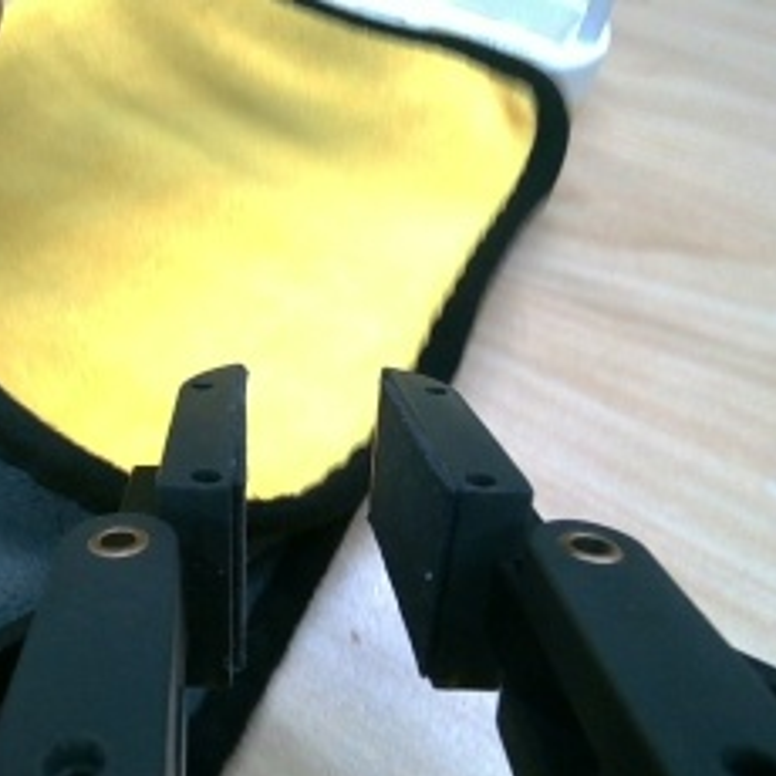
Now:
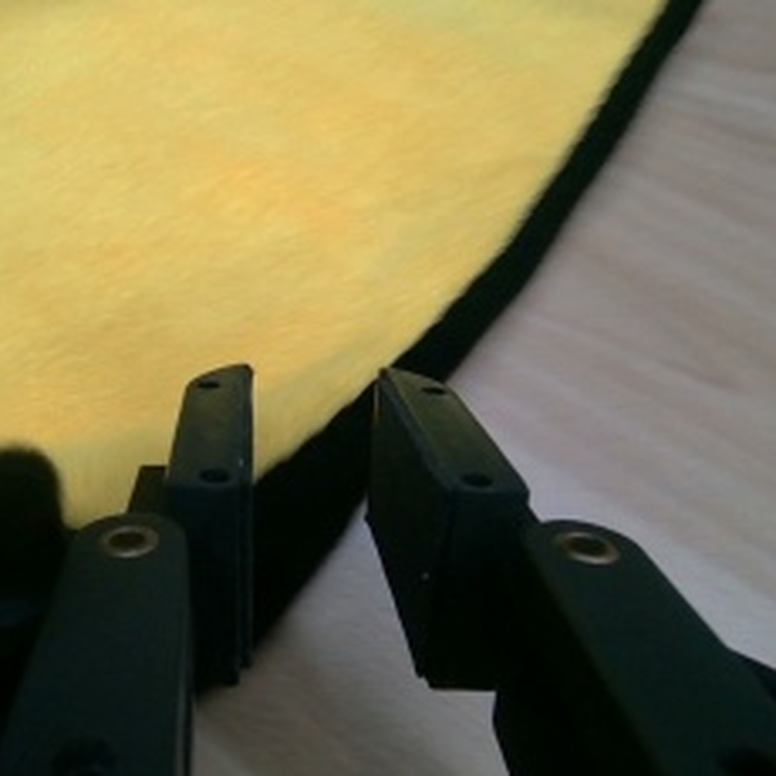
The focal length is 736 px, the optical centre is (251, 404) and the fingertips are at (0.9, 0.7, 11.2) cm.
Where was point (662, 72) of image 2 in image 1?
[516, 243]
